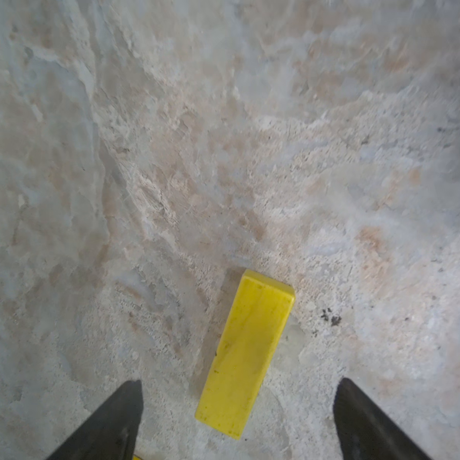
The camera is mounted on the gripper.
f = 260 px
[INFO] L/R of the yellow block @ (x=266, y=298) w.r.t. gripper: Right
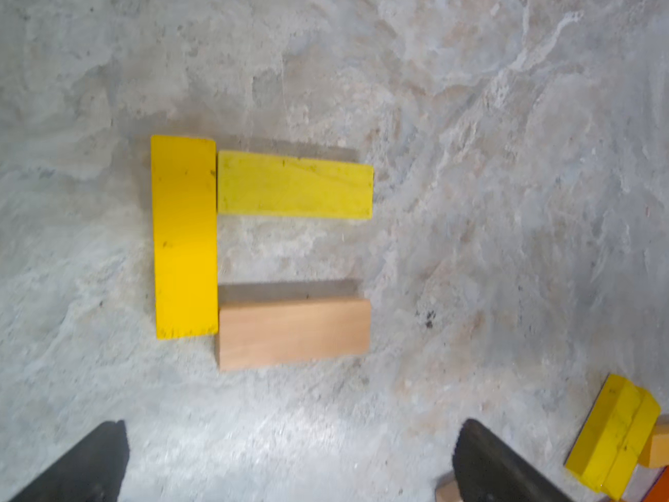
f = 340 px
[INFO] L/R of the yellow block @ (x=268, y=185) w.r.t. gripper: Left
